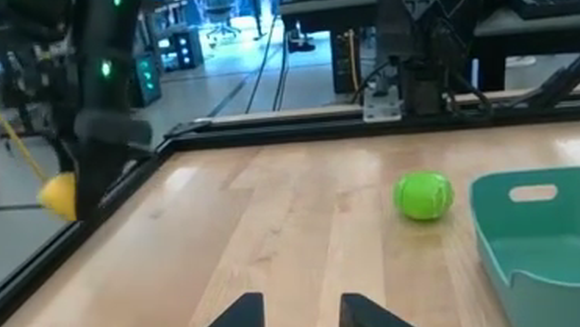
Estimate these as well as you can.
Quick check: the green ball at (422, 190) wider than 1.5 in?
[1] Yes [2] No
1
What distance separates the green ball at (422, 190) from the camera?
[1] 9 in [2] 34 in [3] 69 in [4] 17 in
4
